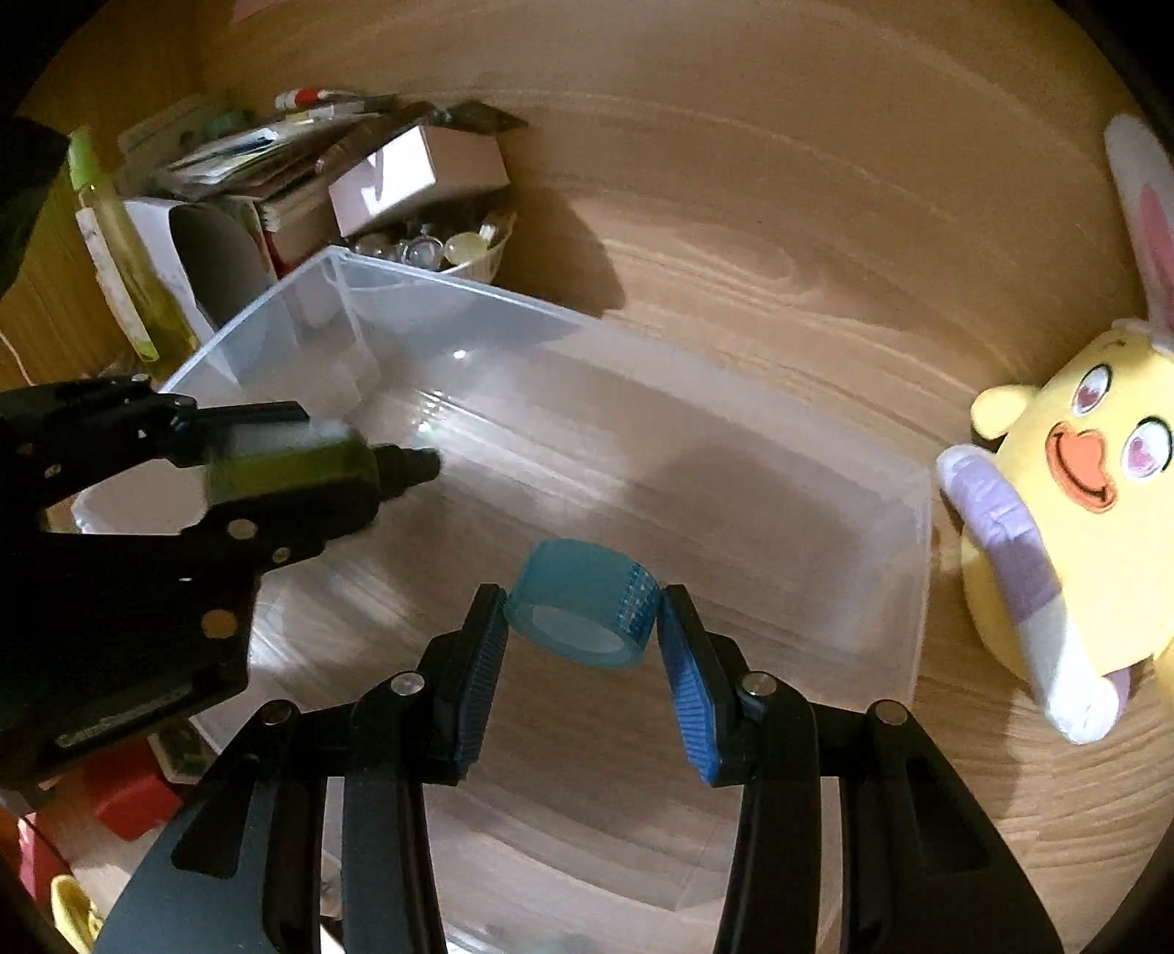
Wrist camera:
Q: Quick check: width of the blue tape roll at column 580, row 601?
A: The real width of the blue tape roll at column 580, row 601 is roughly 3.6 cm.
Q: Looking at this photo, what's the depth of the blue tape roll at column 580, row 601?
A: From where the picture was taken, the blue tape roll at column 580, row 601 is about 10.3 cm away.
